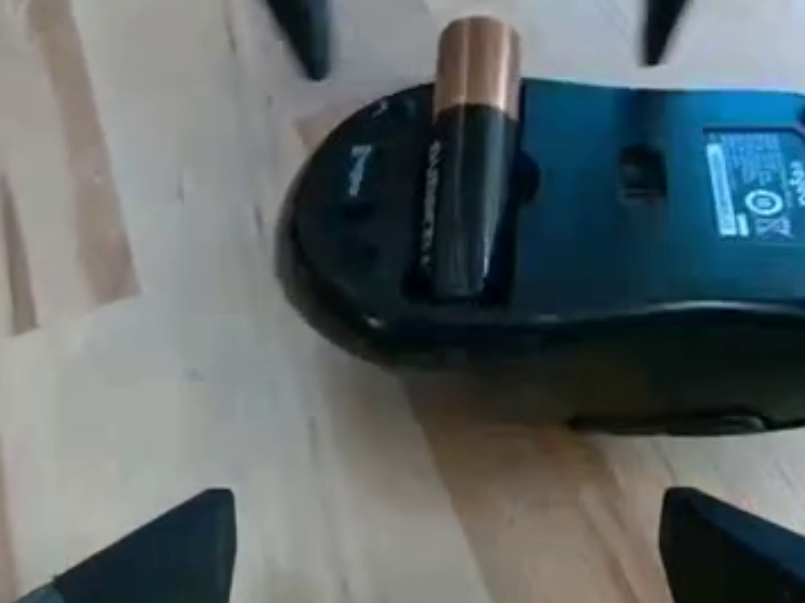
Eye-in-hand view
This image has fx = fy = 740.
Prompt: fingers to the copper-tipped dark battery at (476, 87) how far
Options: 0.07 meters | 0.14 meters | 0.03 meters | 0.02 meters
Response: 0.07 meters

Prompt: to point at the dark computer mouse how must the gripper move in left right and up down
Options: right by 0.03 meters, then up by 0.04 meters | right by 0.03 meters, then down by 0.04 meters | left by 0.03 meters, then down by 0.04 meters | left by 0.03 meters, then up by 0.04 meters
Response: right by 0.03 meters, then up by 0.04 meters

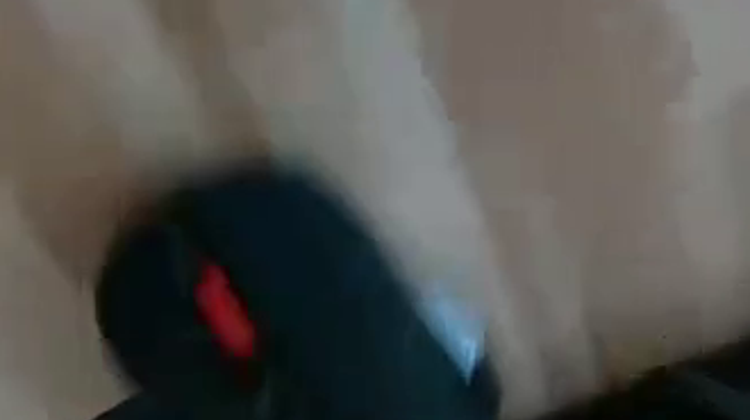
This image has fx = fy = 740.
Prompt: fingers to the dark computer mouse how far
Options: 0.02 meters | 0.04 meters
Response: 0.04 meters

